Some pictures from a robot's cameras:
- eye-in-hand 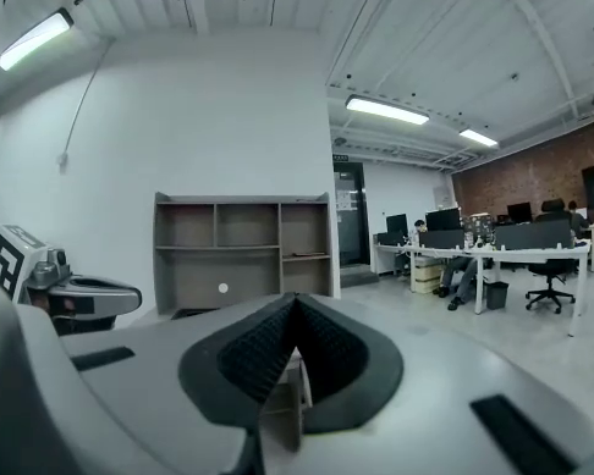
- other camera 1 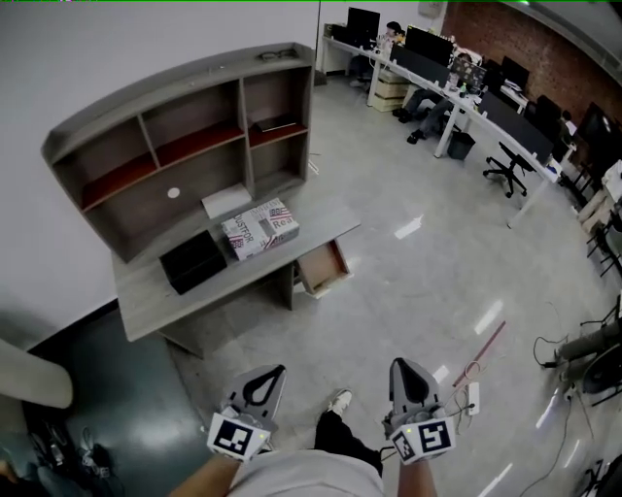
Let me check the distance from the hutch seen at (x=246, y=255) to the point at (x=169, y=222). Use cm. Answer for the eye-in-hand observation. 46.0
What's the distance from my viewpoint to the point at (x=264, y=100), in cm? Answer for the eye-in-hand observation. 98.8
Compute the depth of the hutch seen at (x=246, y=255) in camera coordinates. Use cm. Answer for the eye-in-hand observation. 97.3
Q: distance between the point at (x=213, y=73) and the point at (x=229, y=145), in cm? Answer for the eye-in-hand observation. 62.8
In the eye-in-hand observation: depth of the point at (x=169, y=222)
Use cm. 88.4
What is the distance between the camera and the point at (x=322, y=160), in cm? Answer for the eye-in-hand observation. 105.8
